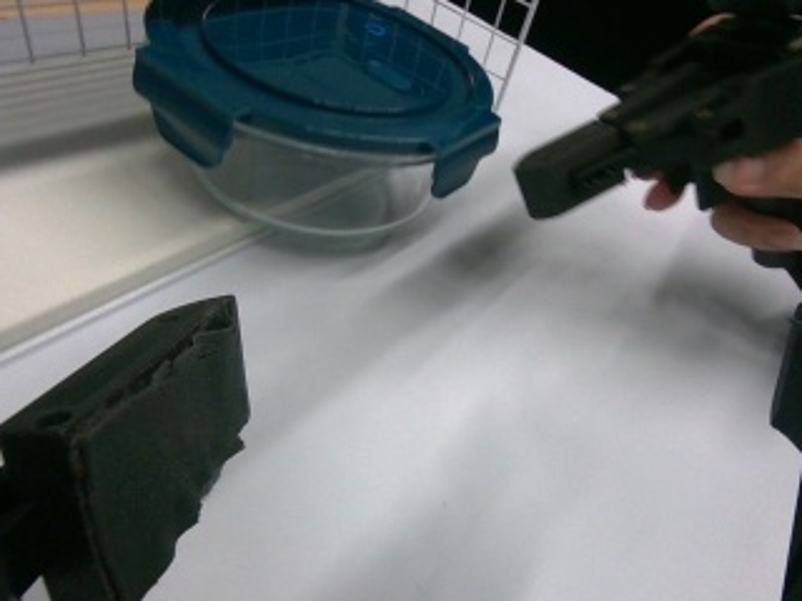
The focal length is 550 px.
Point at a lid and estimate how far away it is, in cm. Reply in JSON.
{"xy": [279, 53], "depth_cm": 25.4}
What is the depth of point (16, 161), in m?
0.230
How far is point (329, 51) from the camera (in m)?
0.271
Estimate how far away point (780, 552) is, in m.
0.225
